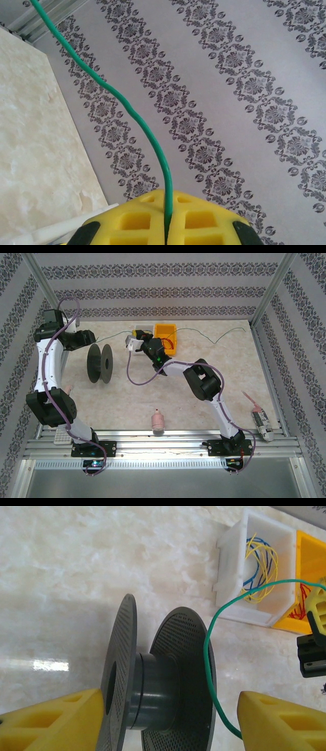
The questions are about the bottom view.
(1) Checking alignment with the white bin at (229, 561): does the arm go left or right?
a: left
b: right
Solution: b
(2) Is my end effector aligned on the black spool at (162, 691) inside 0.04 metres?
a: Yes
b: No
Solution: b
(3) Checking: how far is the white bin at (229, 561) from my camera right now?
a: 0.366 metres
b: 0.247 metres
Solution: a
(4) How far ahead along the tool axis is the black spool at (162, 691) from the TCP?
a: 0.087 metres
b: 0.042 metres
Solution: a
